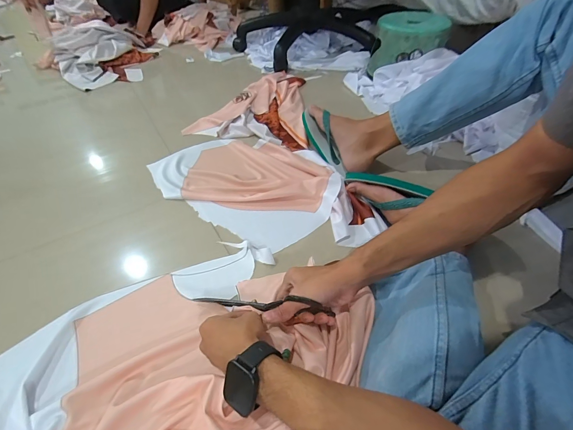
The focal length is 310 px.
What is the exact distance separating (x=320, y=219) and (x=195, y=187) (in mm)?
302

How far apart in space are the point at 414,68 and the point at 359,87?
184 millimetres

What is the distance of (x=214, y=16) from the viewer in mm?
1532

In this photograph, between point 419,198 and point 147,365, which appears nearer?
point 147,365

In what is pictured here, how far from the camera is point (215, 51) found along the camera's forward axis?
4.497 feet

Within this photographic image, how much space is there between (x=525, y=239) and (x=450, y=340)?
35.8 centimetres

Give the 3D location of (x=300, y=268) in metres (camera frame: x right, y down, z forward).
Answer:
(0.021, 0.080, 0.457)

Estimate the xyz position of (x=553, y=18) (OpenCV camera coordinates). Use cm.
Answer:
(43.7, -32.1, 50.1)

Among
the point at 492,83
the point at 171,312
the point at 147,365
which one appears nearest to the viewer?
the point at 147,365

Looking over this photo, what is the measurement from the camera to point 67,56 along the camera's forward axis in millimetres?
1272

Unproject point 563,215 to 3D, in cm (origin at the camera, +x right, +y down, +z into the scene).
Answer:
(40.9, 0.0, 45.3)

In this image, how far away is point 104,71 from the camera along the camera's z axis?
1.23m

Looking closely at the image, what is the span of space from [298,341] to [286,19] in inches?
50.63

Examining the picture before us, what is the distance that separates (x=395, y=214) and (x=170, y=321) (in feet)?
1.42

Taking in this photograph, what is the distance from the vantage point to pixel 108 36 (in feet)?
4.25

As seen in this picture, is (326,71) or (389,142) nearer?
(389,142)

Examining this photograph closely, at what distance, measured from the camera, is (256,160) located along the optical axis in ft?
2.53

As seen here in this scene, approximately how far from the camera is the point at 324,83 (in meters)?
1.13

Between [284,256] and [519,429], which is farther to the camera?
[284,256]

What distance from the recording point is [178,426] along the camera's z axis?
39.0cm

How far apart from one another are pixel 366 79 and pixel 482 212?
2.713 ft

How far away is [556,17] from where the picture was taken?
498 mm

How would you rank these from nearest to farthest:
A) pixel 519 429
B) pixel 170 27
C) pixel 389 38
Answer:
1. pixel 519 429
2. pixel 389 38
3. pixel 170 27
